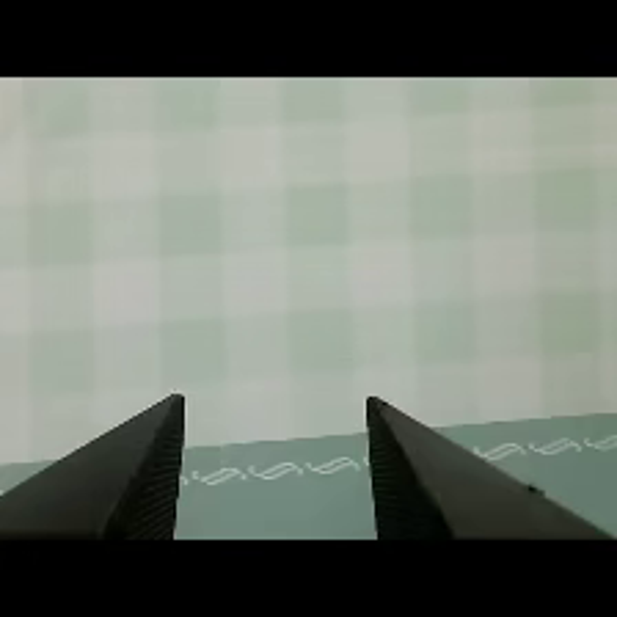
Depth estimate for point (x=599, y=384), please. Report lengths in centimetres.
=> 40.8 centimetres
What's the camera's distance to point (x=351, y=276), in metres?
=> 0.403 metres
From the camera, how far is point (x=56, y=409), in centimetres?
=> 39.1 centimetres
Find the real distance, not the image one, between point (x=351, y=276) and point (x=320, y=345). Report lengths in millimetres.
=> 46 millimetres
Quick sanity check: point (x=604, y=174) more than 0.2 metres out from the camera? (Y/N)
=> Y
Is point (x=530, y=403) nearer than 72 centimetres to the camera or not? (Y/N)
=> Y
